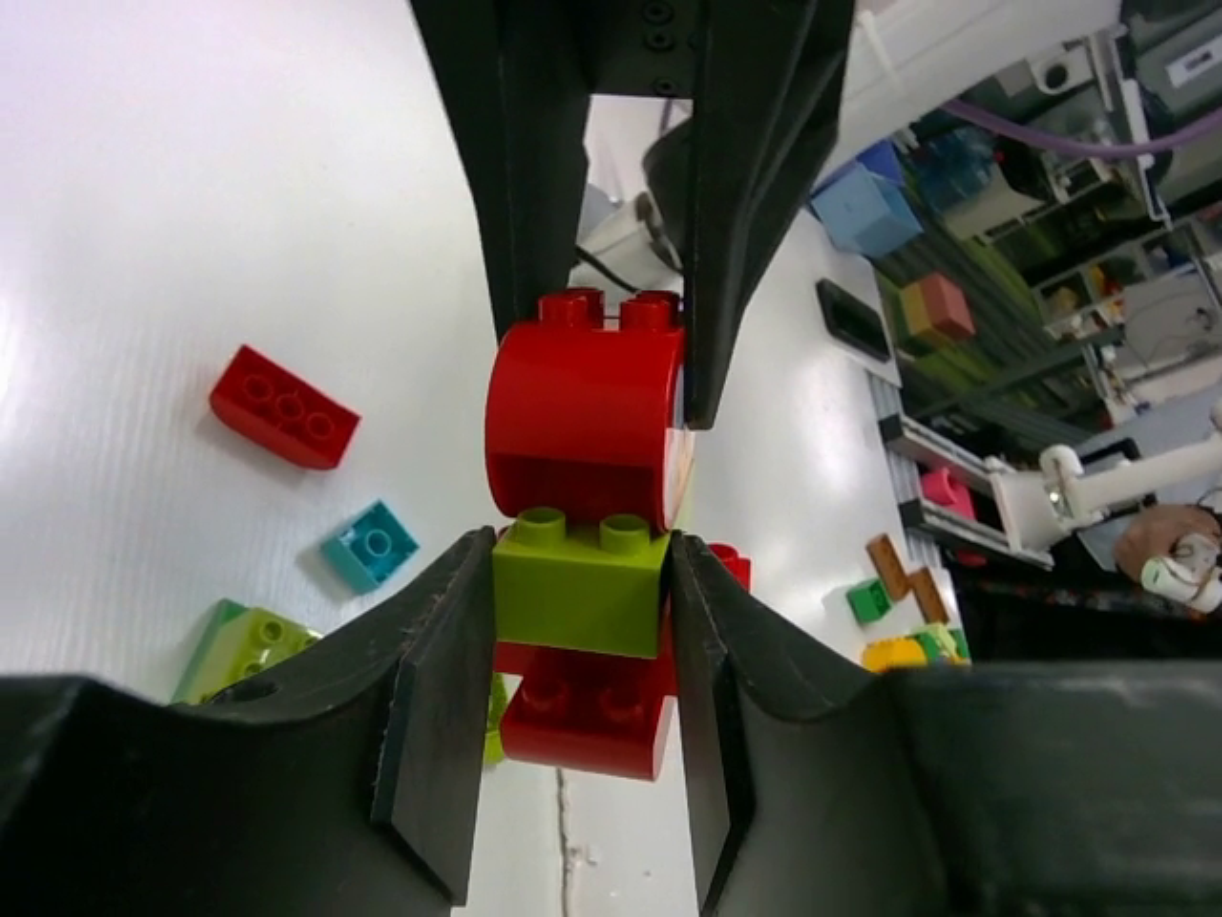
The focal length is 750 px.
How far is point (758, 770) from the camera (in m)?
0.064
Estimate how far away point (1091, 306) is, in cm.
509.8
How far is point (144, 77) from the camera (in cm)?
37.2
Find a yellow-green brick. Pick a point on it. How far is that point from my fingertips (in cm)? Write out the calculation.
Where the fingertips would meet: pixel (584, 553), depth: about 14.9 cm
Yellow-green brick: pixel (579, 587), depth: about 13.4 cm
Ahead = object depth - fingertip depth = 13.4 - 14.9 = -1.5 cm
Right of the fingertips: about 0.0 cm
Down from the fingertips: about 0.4 cm
Straight-line distance = sqrt(ahead^2 + right^2 + down^2) = sqrt((-1.5)^2 + 0.0^2 + 0.4^2) = 1.6 cm
